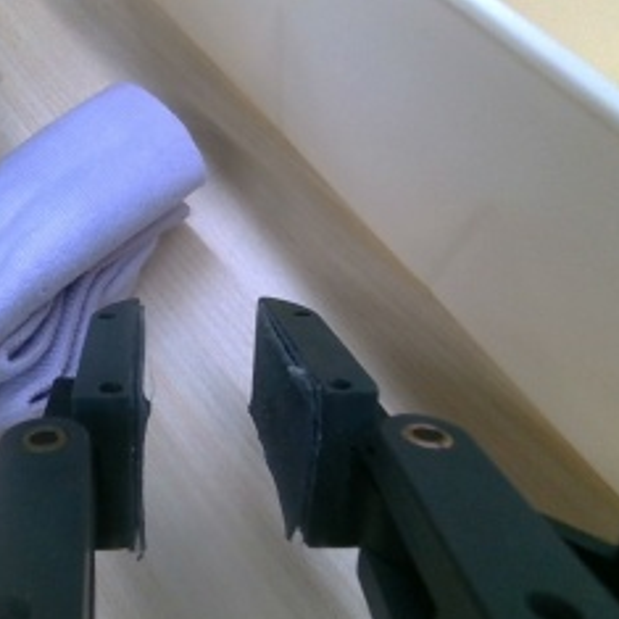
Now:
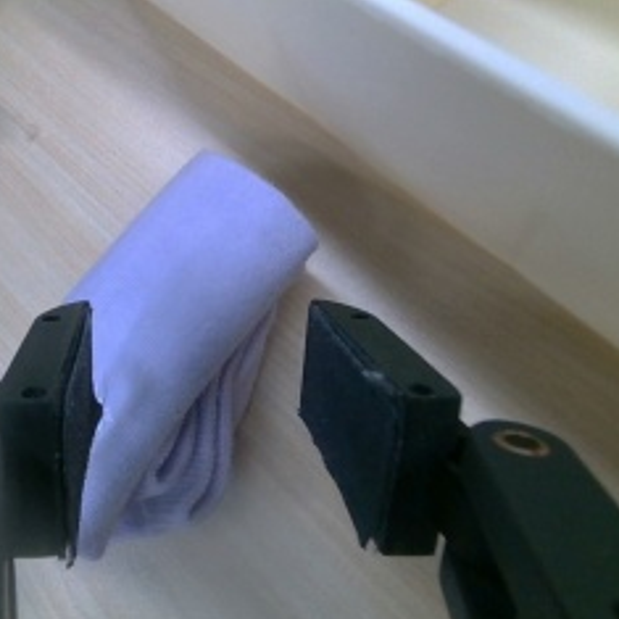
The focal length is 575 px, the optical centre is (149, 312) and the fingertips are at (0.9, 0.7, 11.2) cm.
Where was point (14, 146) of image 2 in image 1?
out of view
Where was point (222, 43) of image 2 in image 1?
[208, 39]
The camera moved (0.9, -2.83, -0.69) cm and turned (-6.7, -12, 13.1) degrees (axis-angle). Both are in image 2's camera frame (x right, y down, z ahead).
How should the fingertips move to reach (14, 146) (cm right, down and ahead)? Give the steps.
Match in image 1: out of view, so can't triangulate
Depth by eye: about 19.3 cm
Right of the camera = (x - centre x) * depth / focal length = (14 - 149) * 19.3 / 575 = -4.5 cm
Down from the camera = (y - centre y) * depth / focal length = (146 - 312) * 19.3 / 575 = -5.6 cm
From the fingertips = (right, down, depth) - fingertips = (-4.5, -5.6, 19.3) - (0.9, 0.7, 11.2) = (-5.4, -6.3, 8.1) cm
Would closing now pinch that exact spot? no
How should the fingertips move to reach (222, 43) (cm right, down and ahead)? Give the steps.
Match in image 1: (208, 39)
Lens distortion: small
Corrected for the turn = (208, 39) rotated by (6.7, 12, -13.1) degrees = (262, -81)
Disparity in y = -81 - 43 = -124 px
Pixels from centre = -81 - 312 = -393 px
Depth = (focal length * move down - pixels from centre * move ahead) / disparity = (575 * (-2.83) - (-393) * (-0.69)) / (-124) = (-1627.25 - 271.17) / (-124) = -1898.42 / (-124) = 15.3 cm
Right of the camera = (x - centre x) * depth / focal length = (222 - 149) * 15.3 / 575 = 1.9 cm
Down from the camera = (y - centre y) * depth / focal length = (43 - 312) * 15.3 / 575 = -7.2 cm
From the fingertips = (right, down, depth) - fingertips = (1.9, -7.2, 15.3) - (0.9, 0.7, 11.2) = (1.0, -7.9, 4.1) cm
Would closing now pinch that exact spot? no
